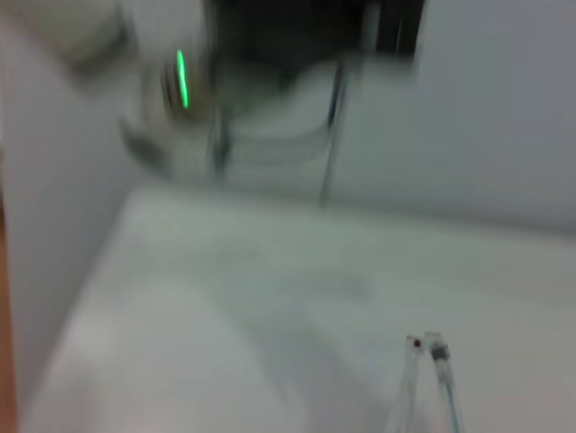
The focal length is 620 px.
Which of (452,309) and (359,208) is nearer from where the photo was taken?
(452,309)

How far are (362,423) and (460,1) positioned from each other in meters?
0.48

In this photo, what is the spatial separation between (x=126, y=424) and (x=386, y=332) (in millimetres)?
231

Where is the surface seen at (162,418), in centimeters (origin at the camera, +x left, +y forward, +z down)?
(7.9, 39.7, 12.7)

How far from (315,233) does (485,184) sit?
10.06 inches

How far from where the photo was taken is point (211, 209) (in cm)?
66.2

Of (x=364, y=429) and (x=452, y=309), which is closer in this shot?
(x=364, y=429)

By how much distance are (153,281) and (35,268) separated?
0.36 m

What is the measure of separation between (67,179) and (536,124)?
0.57m

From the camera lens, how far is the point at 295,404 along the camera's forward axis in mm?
432

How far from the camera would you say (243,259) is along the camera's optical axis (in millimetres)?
584

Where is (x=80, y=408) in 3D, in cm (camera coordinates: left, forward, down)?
(12.8, 39.2, 11.9)

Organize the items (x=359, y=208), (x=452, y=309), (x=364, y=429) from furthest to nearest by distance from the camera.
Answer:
1. (x=359, y=208)
2. (x=452, y=309)
3. (x=364, y=429)

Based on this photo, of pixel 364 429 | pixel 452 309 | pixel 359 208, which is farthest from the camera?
pixel 359 208

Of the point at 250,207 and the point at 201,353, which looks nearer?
the point at 201,353

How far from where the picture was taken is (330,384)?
45.8 centimetres

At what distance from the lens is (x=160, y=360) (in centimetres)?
44.3

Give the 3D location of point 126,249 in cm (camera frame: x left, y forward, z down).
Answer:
(14.5, 56.5, 3.0)

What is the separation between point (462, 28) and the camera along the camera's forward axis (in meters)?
0.69

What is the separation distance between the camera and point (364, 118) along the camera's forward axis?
2.444ft

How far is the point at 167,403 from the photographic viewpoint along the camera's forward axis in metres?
0.41

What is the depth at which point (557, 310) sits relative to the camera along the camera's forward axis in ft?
2.03

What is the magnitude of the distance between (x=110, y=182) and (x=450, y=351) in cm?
45.9
